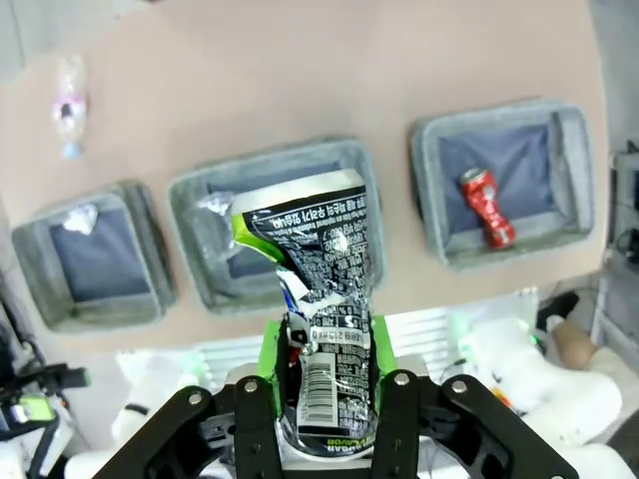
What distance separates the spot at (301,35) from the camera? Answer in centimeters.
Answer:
Maybe 47.5cm.
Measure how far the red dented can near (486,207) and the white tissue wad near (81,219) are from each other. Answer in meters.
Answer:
Around 0.655m, point to point.
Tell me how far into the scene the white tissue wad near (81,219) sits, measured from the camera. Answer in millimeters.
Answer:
I'd say 524mm.
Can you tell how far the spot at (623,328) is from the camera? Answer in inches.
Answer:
The camera is 64.6in from the spot at (623,328).
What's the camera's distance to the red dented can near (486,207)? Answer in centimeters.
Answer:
Approximately 51.2cm.
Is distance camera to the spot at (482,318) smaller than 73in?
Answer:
Yes
